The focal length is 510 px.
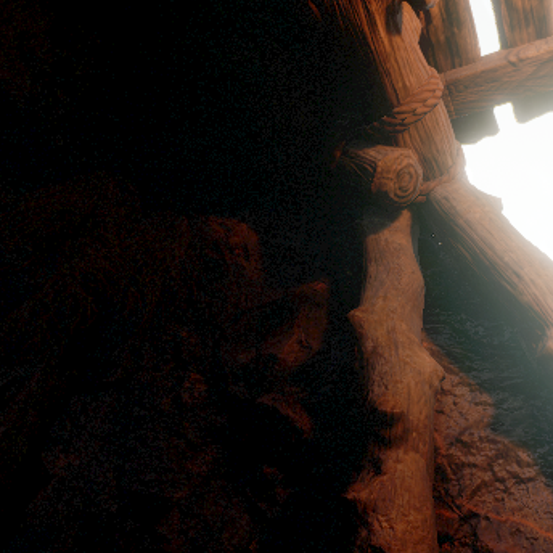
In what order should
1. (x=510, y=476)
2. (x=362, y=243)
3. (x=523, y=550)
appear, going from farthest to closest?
(x=362, y=243), (x=510, y=476), (x=523, y=550)

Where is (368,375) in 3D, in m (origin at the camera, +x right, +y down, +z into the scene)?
(0.44, 0.45, 2.39)

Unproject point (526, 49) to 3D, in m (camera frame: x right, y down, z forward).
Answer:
(1.43, -1.30, 2.64)

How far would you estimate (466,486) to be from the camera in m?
2.13

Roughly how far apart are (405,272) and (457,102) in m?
1.13

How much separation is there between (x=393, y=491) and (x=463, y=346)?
0.94 m

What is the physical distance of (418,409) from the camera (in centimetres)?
220

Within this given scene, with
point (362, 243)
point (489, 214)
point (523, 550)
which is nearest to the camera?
point (523, 550)

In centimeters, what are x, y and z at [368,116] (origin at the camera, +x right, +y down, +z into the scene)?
(51, -87, 268)

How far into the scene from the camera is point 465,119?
310cm

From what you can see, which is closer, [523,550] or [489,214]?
[523,550]

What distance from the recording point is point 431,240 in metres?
3.18

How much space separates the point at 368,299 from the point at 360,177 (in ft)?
2.14

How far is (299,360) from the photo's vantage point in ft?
9.58

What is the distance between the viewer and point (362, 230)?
295cm

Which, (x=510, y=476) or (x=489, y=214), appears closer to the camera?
(x=510, y=476)

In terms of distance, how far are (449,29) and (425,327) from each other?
1686mm

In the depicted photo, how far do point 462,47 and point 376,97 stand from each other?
0.72 metres

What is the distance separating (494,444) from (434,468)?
11.0 inches

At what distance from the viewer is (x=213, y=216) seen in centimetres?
347

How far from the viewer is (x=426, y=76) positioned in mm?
2567

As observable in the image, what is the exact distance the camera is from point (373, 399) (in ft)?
7.41
